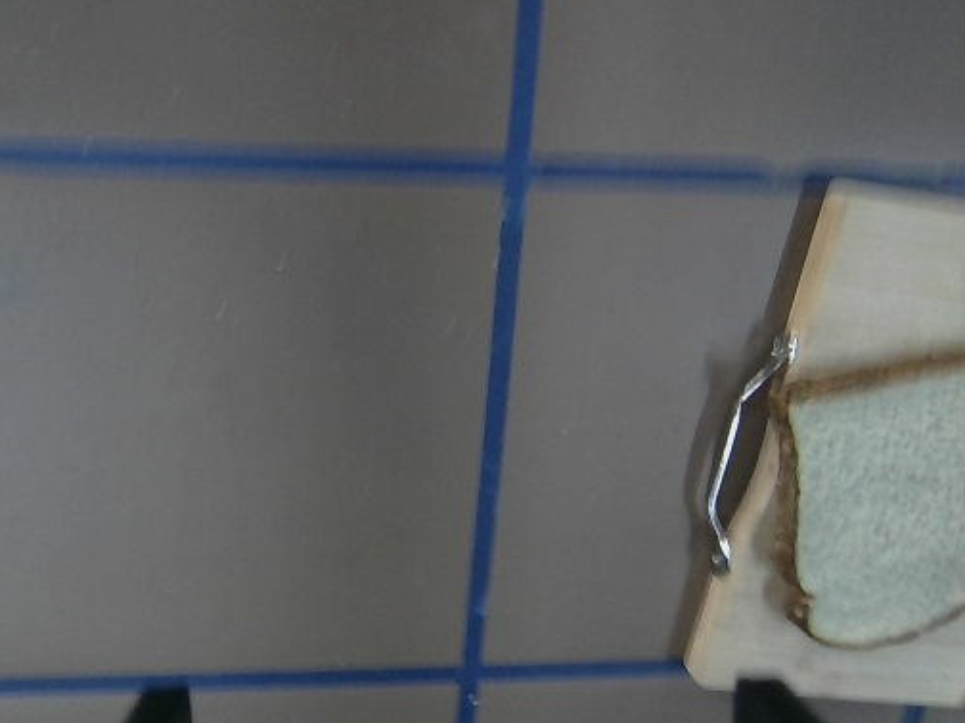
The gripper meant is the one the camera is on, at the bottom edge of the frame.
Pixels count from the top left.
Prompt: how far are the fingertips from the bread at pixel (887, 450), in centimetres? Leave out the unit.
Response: 33.2

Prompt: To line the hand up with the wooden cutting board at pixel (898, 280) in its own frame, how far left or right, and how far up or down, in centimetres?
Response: right 21.0, then up 7.3

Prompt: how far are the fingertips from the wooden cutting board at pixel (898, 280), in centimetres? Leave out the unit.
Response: 32.8

